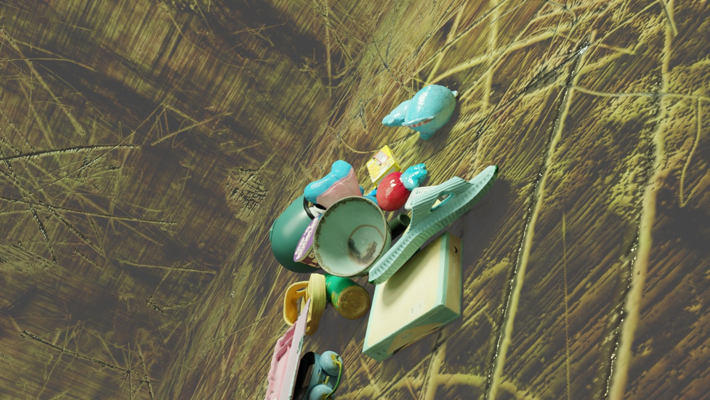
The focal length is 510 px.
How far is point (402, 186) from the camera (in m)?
1.054
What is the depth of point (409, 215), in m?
0.895
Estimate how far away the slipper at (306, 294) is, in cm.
109.7
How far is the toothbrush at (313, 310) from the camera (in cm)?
120.1
